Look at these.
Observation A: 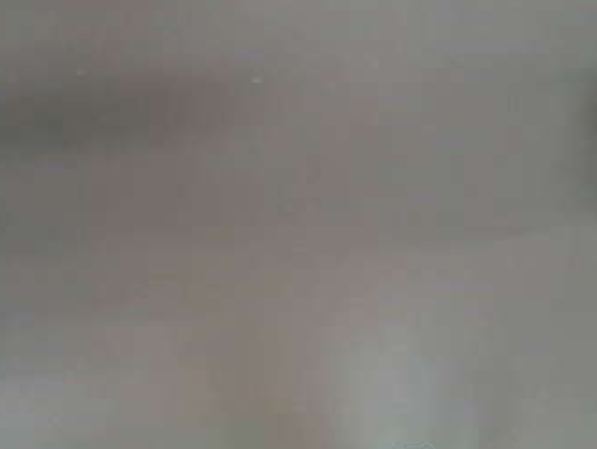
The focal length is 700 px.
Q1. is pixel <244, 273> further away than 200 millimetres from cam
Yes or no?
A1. yes

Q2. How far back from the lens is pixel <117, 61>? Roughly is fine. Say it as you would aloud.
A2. four hundred eighteen millimetres

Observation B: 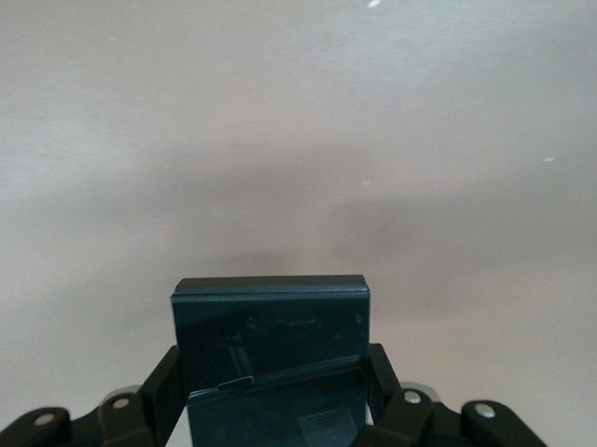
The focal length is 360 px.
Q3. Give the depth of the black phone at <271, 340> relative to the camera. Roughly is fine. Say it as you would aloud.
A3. one hundred thirty-three millimetres

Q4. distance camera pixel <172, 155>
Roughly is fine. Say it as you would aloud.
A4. two hundred eighteen millimetres

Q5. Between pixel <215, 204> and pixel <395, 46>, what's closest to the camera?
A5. pixel <395, 46>

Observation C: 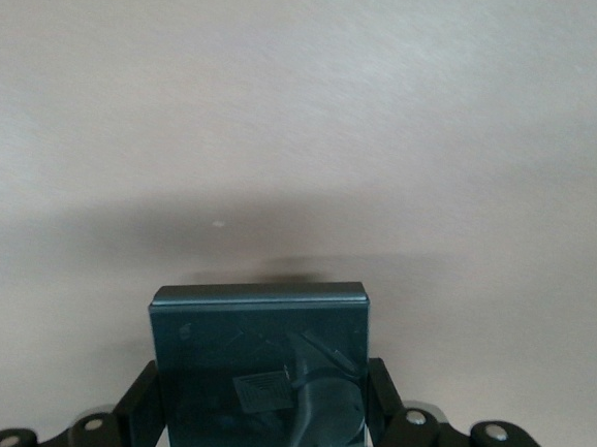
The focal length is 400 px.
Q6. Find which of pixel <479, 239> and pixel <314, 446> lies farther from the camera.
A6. pixel <479, 239>

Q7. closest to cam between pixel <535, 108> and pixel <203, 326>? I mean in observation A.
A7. pixel <535, 108>

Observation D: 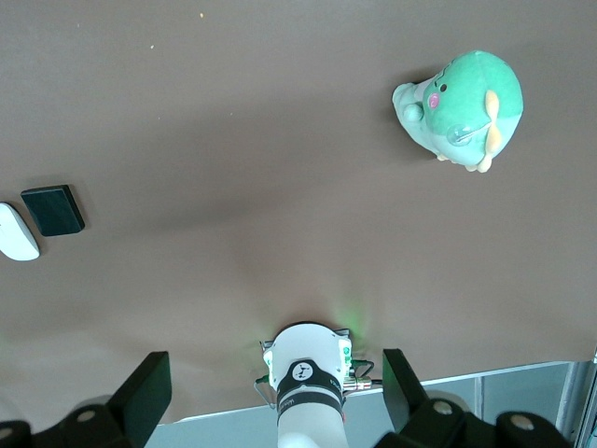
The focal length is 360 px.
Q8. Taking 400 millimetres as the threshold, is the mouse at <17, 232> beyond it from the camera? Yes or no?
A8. yes

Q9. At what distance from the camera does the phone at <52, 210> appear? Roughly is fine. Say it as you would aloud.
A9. five hundred ninety-eight millimetres

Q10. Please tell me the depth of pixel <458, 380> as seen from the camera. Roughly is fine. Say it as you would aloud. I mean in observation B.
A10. two hundred sixty-five millimetres

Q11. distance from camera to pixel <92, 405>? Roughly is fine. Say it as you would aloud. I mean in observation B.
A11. two hundred seventy-eight millimetres

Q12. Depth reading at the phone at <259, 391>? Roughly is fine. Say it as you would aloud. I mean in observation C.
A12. one hundred thirty-five millimetres

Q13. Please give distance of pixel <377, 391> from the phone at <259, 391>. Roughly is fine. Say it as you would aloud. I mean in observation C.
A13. thirty-nine millimetres

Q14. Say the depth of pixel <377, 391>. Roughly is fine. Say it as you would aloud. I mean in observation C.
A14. one hundred twenty-eight millimetres

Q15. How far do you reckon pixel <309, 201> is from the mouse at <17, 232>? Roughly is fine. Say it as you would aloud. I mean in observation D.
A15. five hundred nine millimetres

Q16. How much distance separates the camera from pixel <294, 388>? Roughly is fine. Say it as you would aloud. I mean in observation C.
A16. one hundred thirty-four millimetres

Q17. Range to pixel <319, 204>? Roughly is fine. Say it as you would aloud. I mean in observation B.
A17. two hundred twenty-five millimetres

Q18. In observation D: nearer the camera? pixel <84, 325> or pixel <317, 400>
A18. pixel <317, 400>

